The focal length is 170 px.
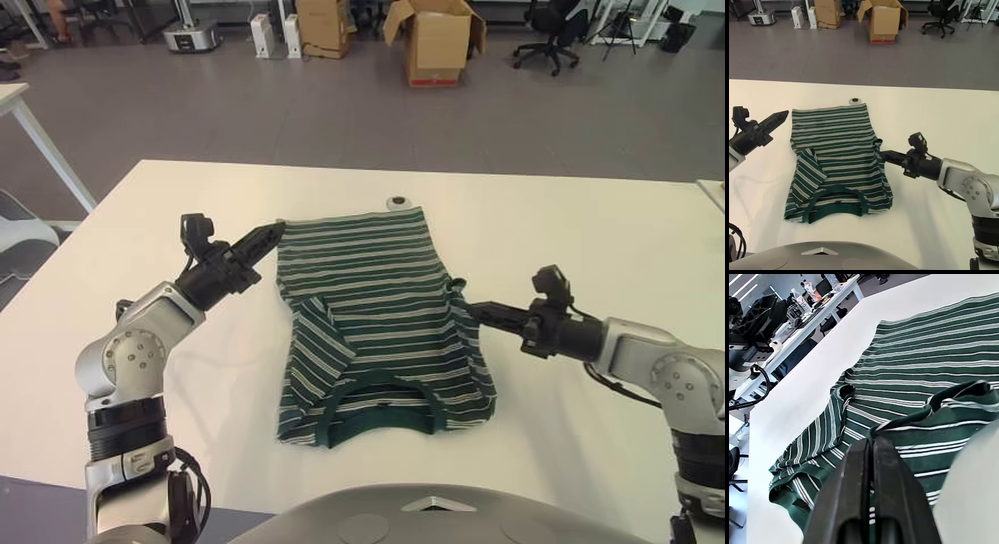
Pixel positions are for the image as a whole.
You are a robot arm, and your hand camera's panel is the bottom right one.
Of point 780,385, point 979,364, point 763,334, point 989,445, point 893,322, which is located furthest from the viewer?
point 780,385

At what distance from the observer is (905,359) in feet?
1.016

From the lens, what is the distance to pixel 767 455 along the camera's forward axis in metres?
0.389

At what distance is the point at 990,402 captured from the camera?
14.7 cm

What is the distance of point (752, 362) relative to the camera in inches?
12.74

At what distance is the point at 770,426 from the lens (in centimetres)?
48.8

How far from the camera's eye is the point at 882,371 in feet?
1.070

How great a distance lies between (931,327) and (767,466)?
43.0cm

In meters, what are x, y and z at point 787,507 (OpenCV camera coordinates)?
(-0.101, 0.131, 0.227)

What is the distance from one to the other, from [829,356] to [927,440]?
49.0cm

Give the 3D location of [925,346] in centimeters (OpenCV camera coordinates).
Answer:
(10.8, -10.9, 30.1)

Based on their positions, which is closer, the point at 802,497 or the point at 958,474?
the point at 958,474

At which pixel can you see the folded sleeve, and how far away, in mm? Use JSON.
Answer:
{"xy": [969, 394], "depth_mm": 151}

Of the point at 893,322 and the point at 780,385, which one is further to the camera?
the point at 780,385

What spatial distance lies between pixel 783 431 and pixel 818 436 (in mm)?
163

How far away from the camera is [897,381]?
279 mm

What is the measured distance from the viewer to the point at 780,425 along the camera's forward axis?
447 mm

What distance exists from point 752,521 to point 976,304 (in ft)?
1.714
